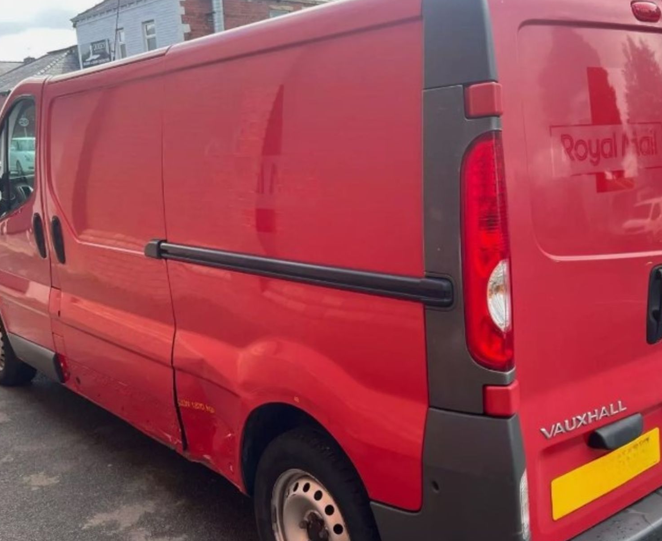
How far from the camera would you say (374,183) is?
215 cm

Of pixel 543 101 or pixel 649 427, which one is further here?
pixel 649 427

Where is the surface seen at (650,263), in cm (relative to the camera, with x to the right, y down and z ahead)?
(100, -2, 229)

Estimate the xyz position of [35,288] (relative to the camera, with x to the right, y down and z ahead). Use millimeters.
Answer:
(-1776, 109, 4519)

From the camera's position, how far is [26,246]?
450 cm

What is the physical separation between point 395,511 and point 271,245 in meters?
0.97

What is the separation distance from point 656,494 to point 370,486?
981 millimetres

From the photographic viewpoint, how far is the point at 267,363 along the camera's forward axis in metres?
2.62

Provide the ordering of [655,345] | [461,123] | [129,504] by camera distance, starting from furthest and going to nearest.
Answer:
[129,504] > [655,345] > [461,123]

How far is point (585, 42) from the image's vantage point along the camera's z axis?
211cm

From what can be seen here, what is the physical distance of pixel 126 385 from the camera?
369cm

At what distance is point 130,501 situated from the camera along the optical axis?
370 centimetres

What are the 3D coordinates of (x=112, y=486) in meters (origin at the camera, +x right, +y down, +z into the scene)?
(-1.14, 1.13, 3.88)

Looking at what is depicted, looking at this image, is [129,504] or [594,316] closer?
[594,316]

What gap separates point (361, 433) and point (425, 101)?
1.00 meters

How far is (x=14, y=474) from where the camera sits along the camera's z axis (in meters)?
4.11

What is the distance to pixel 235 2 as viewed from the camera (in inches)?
1159

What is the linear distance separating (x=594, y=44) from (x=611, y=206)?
0.47 m

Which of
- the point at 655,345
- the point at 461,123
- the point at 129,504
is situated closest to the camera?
the point at 461,123

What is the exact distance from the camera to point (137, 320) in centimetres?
350

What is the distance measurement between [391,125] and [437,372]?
703 mm

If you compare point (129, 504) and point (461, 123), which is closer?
point (461, 123)

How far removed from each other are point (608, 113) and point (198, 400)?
6.43 ft
